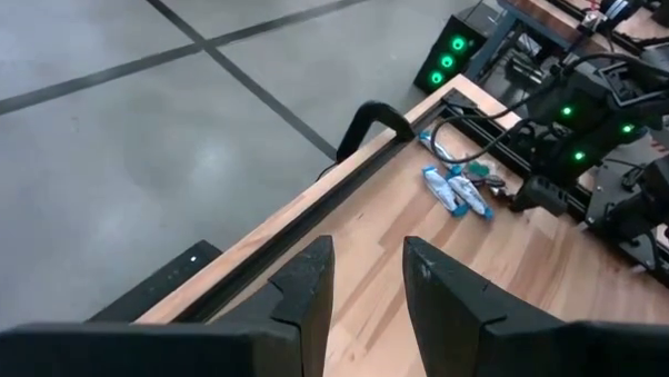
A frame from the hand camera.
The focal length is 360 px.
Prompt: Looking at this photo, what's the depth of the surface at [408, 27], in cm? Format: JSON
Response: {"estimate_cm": 292.9}

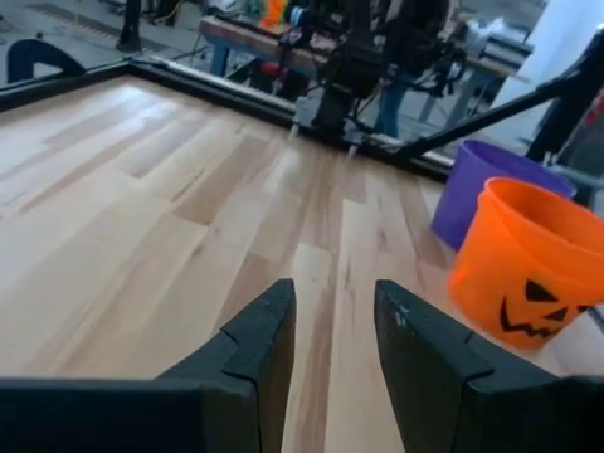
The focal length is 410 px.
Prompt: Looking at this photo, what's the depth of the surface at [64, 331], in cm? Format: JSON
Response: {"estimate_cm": 25.2}

